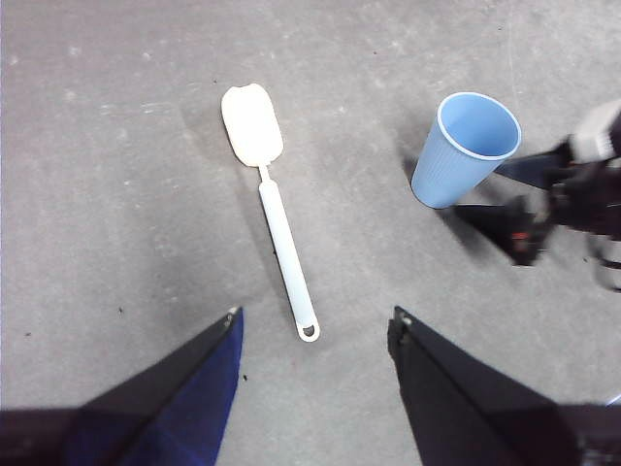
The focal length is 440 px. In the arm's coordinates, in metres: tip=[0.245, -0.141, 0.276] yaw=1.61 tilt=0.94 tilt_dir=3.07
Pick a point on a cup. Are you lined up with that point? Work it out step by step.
Cup: pixel (475, 133)
Going straight down, the gripper lands at: (268, 446)
Error right in the picture ≈ 0.192 m
Error up in the picture ≈ 0.285 m
Picture right, in the arm's axes = (cos(yaw), sin(yaw)) = (cos(1.61), sin(1.61)) = (-0.039, 0.999)
Picture up, in the arm's axes = (-sin(yaw), cos(yaw)) = (-0.999, -0.039)
Move = error right × picture right + error up × picture up = 0.192 × (-0.039, 0.999) + 0.285 × (-0.999, -0.039) = (-0.292, 0.181) m
New position = tip + move = (0.245, -0.141) + (-0.292, 0.181) = (-0.047, 0.040) m
Length of the move = √((-0.292)² + 0.181²) = 0.344 m
Lined up (within 0.02 m)? 0.344 ≥ 0.02, so no
